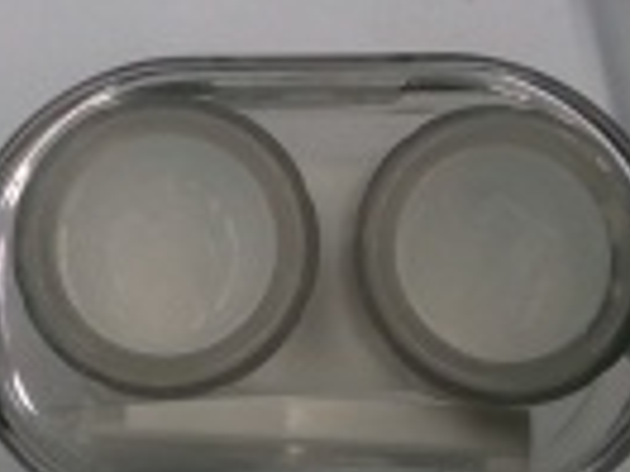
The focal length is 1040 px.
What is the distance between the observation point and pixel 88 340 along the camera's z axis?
2.93 inches

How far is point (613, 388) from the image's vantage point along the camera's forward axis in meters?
0.079

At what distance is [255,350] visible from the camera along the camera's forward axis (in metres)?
0.076

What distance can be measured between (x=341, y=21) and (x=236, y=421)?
0.114 metres

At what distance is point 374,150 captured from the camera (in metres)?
0.080

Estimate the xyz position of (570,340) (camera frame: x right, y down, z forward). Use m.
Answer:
(0.018, 0.007, 0.079)

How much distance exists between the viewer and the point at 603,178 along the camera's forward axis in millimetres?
80

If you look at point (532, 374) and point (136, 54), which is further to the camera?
point (136, 54)

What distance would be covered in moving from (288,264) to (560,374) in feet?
0.069

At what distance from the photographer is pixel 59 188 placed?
7.7 cm

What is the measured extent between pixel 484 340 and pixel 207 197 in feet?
0.075

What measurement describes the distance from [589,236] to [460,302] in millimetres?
11

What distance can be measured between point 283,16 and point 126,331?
110 mm

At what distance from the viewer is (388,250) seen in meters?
0.078

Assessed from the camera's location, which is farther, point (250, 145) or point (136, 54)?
point (136, 54)

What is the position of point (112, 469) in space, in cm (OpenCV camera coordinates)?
(-1.5, 1.6, 7.4)

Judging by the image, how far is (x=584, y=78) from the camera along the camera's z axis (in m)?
0.181

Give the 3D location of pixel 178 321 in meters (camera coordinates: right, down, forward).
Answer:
(-0.010, 0.006, 0.076)

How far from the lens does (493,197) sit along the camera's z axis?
79mm
